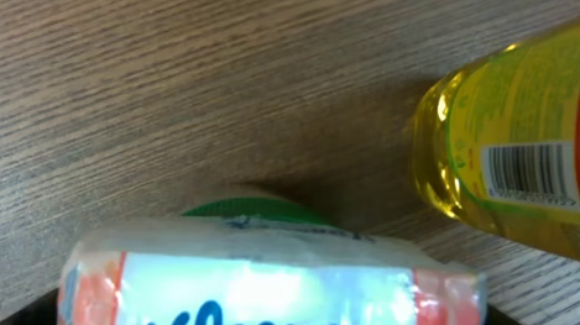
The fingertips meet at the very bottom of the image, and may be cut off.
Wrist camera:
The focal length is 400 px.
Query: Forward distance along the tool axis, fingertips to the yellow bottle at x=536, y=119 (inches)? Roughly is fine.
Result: Approximately 1 in.
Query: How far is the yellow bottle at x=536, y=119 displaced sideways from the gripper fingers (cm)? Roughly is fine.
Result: About 7 cm to the right, I think.
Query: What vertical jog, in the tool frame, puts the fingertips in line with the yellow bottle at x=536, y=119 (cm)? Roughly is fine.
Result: You'd move 4 cm up.
